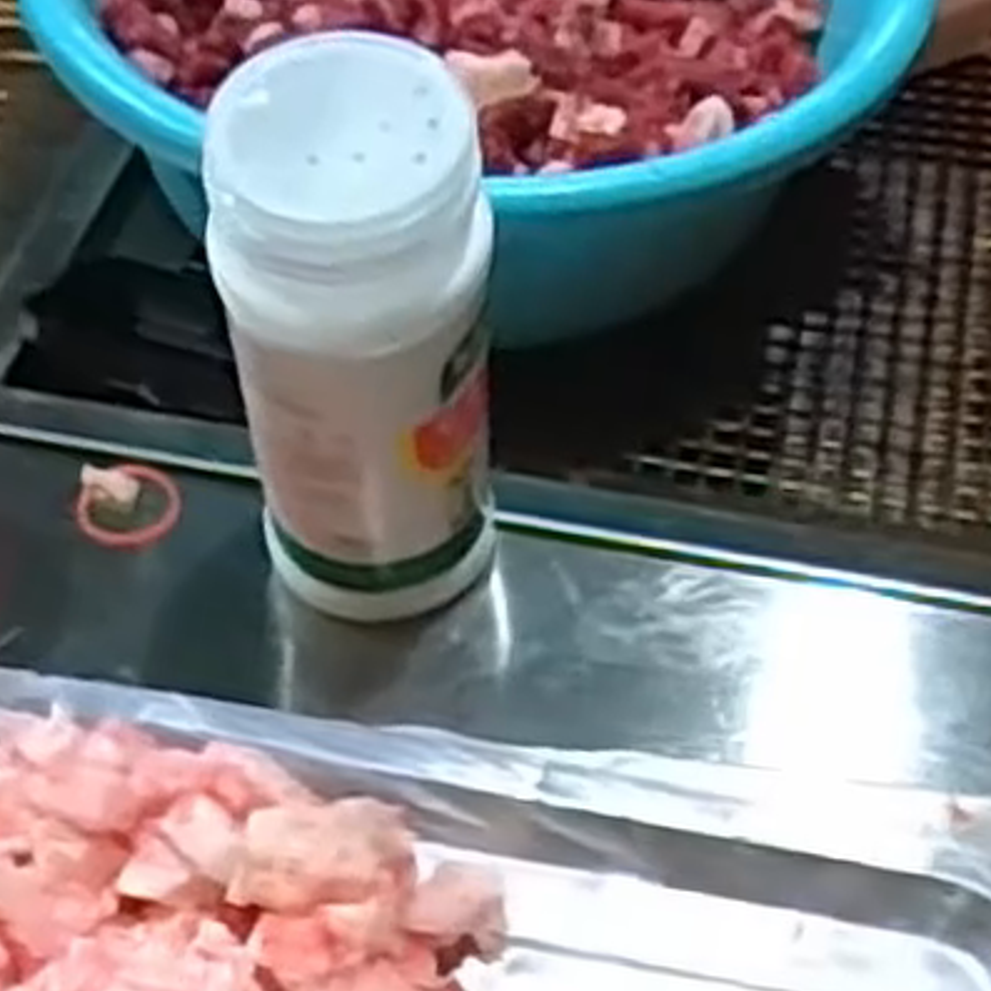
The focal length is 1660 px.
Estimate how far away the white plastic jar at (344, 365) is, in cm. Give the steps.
Endpoints: (370, 33), (329, 616)
True span ≈ 14.9 cm
Apparent span = sqrt((370 - 329)^2 + (616 - 33)^2) = 584 px
Depth = focal length * true span / apparent span = 1660 * 14.9 / 584 = 42.4 cm
